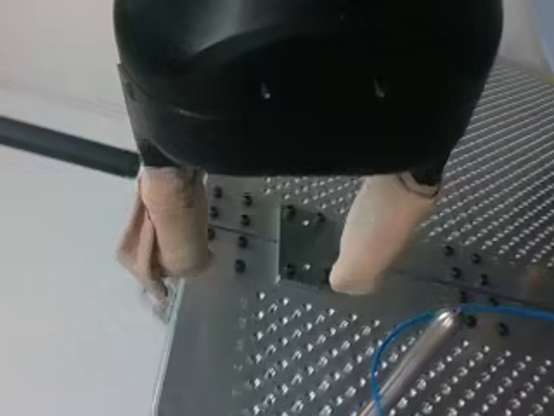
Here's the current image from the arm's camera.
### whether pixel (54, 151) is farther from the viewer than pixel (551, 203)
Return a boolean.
False

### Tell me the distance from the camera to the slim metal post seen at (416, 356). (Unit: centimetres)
24.9 cm.

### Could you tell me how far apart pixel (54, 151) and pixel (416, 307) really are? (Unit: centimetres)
37.5 cm.

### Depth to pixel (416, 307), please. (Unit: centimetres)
47.0 cm.

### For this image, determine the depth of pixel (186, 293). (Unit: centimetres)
40.3 cm.

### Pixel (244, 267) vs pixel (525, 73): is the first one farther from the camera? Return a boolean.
False

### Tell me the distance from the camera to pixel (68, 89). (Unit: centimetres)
168.2 cm.

